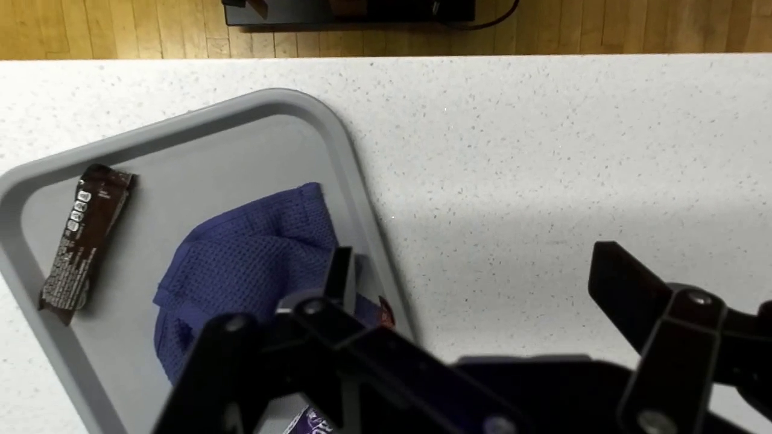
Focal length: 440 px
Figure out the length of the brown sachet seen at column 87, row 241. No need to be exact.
125 millimeters.
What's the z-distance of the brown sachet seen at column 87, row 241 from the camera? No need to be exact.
347 millimeters.
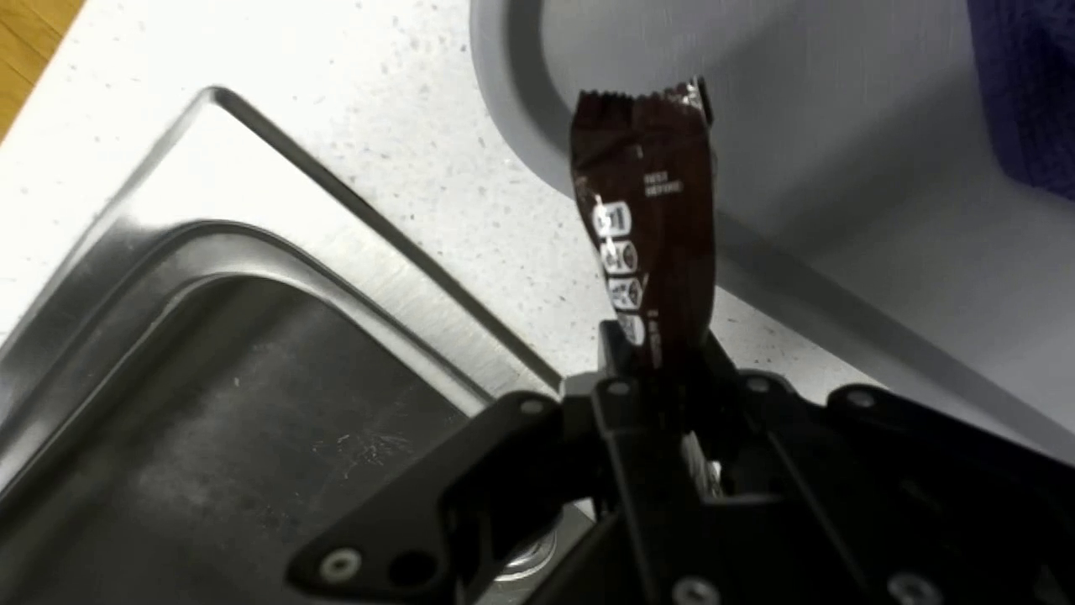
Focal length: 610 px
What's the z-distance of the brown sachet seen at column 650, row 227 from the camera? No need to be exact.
125 millimeters.
